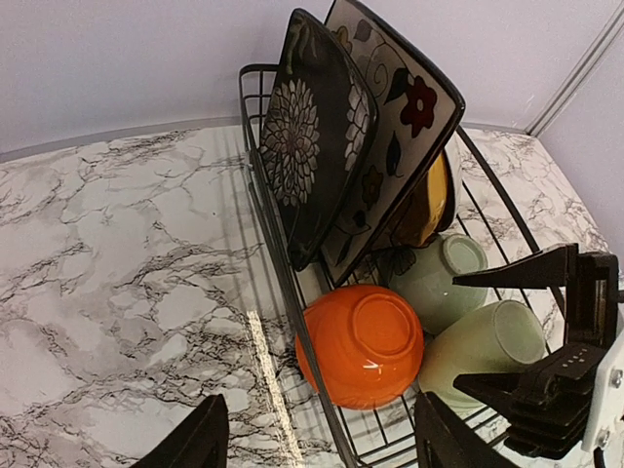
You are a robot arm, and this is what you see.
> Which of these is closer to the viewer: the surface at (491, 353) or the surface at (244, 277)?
The surface at (491, 353).
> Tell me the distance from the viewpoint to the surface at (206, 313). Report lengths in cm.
29 centimetres.
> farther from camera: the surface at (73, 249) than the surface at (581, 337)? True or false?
True.
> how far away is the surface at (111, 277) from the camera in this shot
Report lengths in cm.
28 centimetres.
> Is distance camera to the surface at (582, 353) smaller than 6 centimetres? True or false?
False.
